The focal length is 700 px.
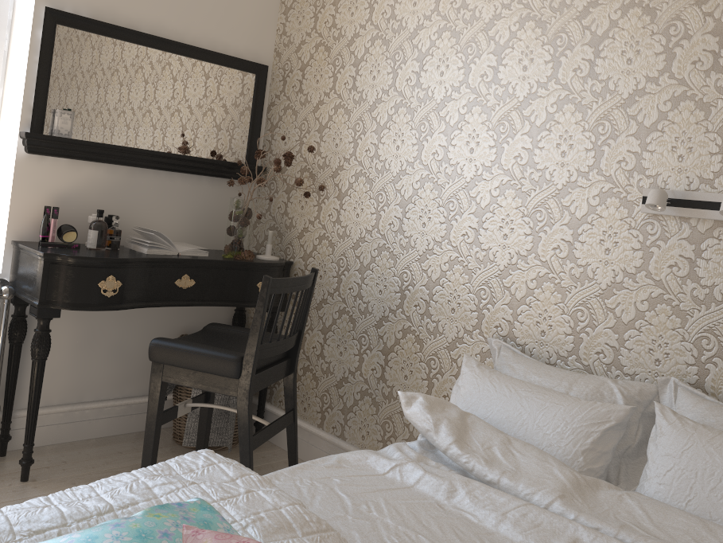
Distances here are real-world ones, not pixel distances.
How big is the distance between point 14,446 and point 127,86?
4.94ft

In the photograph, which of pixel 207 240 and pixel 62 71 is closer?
pixel 62 71

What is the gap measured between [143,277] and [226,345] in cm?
45

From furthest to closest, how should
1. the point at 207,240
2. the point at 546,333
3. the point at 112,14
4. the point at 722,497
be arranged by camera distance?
the point at 207,240 > the point at 112,14 > the point at 546,333 > the point at 722,497

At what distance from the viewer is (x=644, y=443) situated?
1.93m

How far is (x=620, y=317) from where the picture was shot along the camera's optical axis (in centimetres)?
209

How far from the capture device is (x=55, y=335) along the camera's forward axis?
2.89 metres

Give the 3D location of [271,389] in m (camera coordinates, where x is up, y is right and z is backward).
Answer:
(-0.54, -0.41, -3.31)

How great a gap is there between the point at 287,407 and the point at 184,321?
32.8 inches

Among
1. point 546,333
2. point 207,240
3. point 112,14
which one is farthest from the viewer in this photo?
point 207,240

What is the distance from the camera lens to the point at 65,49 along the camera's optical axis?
107 inches

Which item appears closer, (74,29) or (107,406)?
(74,29)

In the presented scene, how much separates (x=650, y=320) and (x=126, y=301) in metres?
1.80

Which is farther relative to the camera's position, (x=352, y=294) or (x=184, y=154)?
(x=184, y=154)

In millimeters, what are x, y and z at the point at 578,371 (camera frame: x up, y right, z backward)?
(-301, 663, -2187)

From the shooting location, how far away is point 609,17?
6.89 ft

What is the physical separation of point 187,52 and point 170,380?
1.49 meters

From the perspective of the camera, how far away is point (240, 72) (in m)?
3.26

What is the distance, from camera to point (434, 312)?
261cm

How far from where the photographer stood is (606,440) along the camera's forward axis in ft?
5.96

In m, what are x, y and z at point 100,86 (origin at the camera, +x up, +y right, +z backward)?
(0.76, -1.07, -2.82)

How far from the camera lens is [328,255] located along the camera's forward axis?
3.04 meters

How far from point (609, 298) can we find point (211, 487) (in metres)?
1.29
